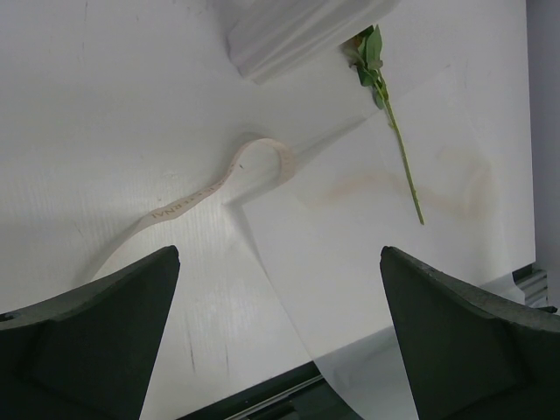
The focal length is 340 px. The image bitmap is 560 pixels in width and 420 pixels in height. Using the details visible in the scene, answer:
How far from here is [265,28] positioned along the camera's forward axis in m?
0.323

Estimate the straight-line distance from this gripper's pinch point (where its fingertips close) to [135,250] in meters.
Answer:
0.239

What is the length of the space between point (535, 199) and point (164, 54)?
944 millimetres

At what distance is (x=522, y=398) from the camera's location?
6.5 centimetres

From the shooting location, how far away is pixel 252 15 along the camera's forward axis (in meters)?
0.331

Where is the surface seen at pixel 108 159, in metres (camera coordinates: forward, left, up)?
(0.327, 0.166, 0.054)

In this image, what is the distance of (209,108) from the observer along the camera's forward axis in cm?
38.1

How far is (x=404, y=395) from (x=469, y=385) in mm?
600

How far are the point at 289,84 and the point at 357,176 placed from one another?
166 mm

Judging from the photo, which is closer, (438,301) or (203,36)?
(438,301)

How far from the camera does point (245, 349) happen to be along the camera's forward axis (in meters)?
0.414

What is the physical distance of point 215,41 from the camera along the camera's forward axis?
15.05 inches

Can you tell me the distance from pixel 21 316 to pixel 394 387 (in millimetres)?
607

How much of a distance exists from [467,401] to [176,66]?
0.378 metres

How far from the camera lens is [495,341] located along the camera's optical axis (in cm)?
6.8

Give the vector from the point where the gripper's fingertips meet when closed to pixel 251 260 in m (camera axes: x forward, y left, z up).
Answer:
(0.266, 0.035, -0.037)

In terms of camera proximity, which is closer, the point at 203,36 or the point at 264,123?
the point at 203,36

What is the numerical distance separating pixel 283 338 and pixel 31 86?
14.91 inches

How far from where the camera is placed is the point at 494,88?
2.403ft

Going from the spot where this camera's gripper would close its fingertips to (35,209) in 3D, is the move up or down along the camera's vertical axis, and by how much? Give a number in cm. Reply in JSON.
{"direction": "up", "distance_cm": 2.2}

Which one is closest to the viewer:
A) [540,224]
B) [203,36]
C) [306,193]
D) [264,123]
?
[203,36]

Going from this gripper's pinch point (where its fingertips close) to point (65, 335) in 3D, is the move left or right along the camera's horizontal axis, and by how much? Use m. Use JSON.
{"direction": "left", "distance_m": 0.045}

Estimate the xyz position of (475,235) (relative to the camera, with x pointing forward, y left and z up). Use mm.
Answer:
(695, -395, -41)

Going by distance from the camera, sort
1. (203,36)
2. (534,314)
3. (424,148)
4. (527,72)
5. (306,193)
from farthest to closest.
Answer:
(527,72) > (424,148) > (306,193) > (203,36) > (534,314)

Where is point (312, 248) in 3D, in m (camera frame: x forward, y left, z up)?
(0.467, -0.042, -0.044)

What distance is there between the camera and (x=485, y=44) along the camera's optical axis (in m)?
0.707
